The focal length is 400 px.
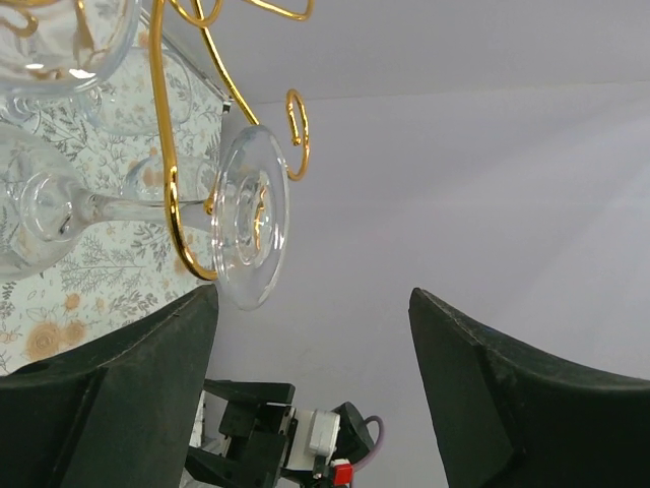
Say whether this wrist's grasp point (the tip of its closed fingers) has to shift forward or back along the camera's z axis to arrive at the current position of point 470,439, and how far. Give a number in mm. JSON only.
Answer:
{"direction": "back", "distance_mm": 60}

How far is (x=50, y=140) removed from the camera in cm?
45.0

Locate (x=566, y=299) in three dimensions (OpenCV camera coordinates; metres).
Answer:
(0.428, 0.089, 0.678)

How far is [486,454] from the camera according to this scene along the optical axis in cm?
8.1

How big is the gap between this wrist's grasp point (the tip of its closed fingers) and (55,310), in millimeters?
437

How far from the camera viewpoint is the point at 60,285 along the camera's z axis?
18.29 inches

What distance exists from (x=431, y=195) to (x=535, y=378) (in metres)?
0.74

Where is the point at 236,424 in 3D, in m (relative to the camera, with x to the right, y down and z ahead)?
(-0.093, 0.202, 0.454)

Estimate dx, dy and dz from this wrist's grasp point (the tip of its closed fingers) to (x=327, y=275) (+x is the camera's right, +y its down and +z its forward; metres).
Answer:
(0.022, 0.037, 0.656)

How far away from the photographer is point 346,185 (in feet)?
2.70

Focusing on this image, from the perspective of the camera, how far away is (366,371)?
0.76 metres

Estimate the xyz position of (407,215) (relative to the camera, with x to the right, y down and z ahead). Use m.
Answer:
(0.177, -0.064, 0.780)

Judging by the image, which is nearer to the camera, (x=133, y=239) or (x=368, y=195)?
(x=133, y=239)

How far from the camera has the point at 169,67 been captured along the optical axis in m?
0.66

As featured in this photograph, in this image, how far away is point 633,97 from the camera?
726 millimetres

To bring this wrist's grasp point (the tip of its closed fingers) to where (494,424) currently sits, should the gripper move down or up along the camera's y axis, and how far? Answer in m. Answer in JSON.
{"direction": "down", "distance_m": 0.017}

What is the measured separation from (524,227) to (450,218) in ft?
0.42

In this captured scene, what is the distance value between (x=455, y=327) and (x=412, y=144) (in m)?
0.76

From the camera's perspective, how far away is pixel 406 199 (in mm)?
786

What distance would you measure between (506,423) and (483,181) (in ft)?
2.46

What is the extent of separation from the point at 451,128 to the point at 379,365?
0.49 meters

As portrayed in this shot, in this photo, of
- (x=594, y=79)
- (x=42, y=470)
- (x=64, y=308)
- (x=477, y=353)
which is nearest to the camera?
(x=42, y=470)

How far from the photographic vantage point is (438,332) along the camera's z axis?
11.3 centimetres

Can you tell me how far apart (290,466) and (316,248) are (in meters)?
0.47

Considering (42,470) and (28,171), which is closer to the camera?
(42,470)

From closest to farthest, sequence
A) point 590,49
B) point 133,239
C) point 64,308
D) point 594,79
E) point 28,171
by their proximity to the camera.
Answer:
point 28,171 < point 64,308 < point 133,239 < point 590,49 < point 594,79

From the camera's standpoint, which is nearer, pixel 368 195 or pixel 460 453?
pixel 460 453
